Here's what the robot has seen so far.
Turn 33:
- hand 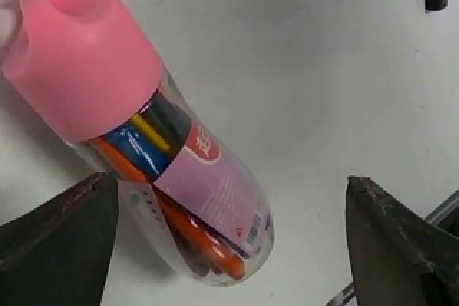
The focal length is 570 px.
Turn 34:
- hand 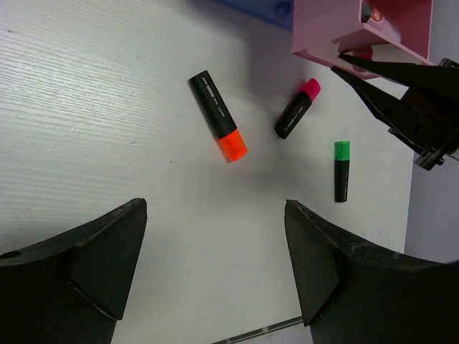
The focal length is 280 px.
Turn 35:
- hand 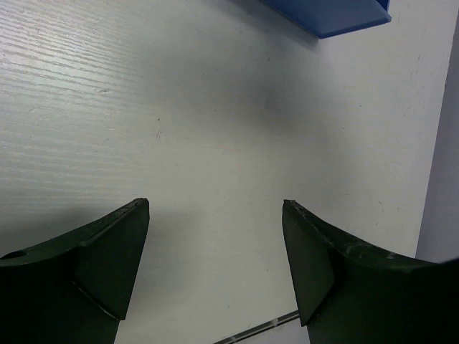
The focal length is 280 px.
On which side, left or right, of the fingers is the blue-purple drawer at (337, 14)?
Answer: Right
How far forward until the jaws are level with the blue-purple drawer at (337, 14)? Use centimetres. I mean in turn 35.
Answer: 20.7 cm
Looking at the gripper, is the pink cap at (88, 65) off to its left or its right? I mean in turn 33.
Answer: Left
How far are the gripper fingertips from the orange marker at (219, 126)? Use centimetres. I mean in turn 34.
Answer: 18.2 cm
